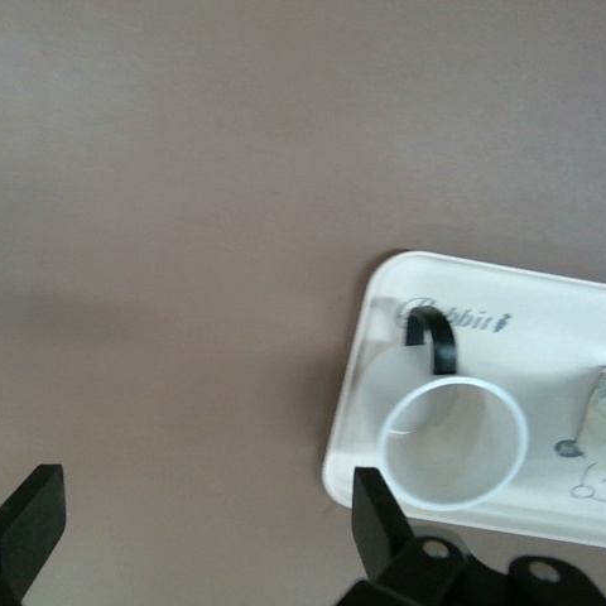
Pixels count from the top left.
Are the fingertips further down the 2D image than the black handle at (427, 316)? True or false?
true

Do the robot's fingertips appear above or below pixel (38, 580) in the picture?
above

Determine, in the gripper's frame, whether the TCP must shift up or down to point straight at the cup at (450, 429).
down

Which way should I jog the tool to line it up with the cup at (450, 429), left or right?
right

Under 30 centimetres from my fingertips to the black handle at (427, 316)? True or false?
true

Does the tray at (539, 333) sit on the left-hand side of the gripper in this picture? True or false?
false

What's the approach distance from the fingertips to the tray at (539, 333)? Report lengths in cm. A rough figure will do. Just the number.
21

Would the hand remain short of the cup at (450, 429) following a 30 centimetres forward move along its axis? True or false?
false

